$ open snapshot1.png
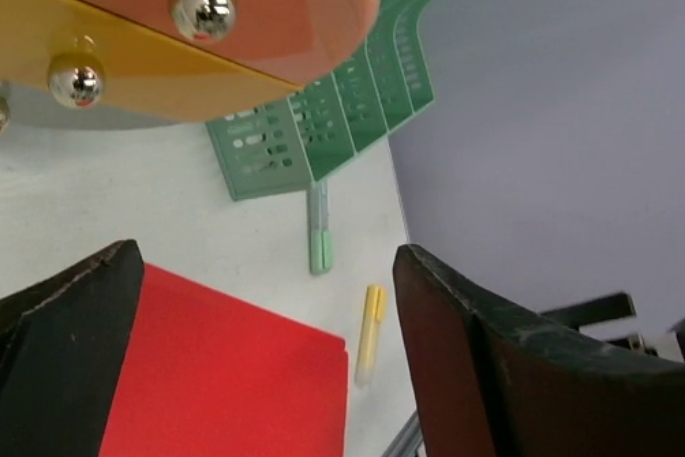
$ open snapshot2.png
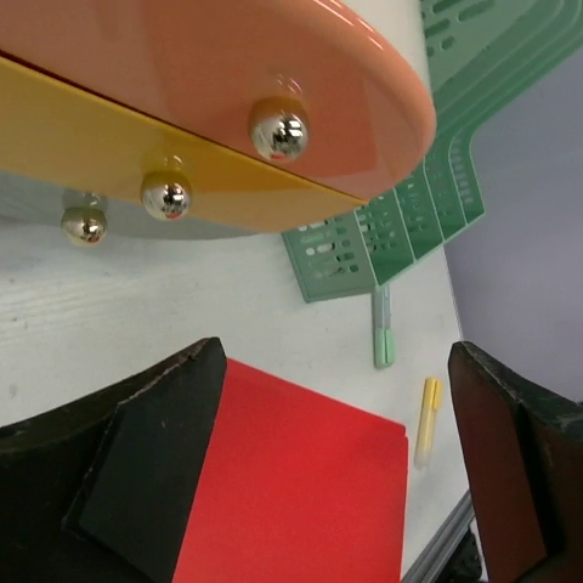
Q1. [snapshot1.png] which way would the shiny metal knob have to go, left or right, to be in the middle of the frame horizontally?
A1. right

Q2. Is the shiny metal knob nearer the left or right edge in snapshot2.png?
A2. left

